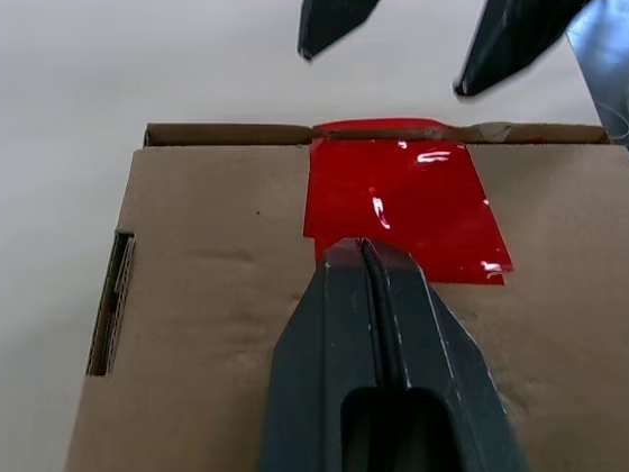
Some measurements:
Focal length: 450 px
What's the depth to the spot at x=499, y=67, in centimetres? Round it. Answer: 12 cm
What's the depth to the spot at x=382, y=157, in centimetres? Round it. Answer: 12 cm
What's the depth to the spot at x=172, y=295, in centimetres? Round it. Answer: 10 cm
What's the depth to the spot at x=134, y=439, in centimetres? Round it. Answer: 8 cm
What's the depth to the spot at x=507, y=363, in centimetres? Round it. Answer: 9 cm
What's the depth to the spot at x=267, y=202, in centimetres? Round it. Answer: 11 cm
